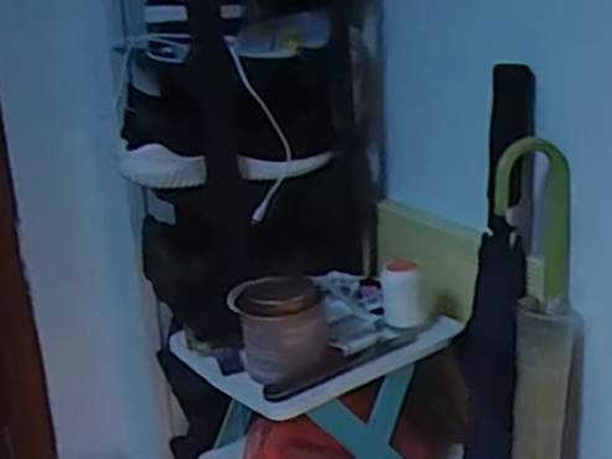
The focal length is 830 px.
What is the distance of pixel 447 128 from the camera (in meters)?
1.05

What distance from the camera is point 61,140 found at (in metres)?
1.34

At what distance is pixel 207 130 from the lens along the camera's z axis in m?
0.95

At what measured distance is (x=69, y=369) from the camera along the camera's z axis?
1.40m

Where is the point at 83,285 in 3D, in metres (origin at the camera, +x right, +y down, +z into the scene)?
(-0.365, 0.092, 1.375)

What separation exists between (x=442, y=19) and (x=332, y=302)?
0.38 metres

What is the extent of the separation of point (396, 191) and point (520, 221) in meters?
0.26

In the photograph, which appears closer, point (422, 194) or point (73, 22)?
point (422, 194)

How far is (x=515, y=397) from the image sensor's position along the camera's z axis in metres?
0.83

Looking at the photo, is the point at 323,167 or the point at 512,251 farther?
the point at 323,167

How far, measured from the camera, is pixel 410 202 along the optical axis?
107.7 cm

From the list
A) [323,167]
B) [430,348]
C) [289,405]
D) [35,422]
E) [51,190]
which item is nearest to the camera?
[289,405]

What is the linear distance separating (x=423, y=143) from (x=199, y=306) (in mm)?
352

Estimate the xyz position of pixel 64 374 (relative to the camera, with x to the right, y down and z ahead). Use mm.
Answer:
(-404, 243, 1405)

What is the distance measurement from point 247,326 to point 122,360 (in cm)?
66.1

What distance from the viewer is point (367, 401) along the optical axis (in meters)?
0.84

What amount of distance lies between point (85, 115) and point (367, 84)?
512 millimetres

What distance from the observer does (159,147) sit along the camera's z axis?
96.2 centimetres

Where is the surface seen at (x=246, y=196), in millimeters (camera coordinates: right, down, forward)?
(-71, -39, 988)

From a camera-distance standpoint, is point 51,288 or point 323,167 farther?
point 51,288

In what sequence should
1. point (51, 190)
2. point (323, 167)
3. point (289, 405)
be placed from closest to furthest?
point (289, 405), point (323, 167), point (51, 190)

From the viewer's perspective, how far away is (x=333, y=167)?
1068 millimetres

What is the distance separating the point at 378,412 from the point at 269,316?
0.15 meters
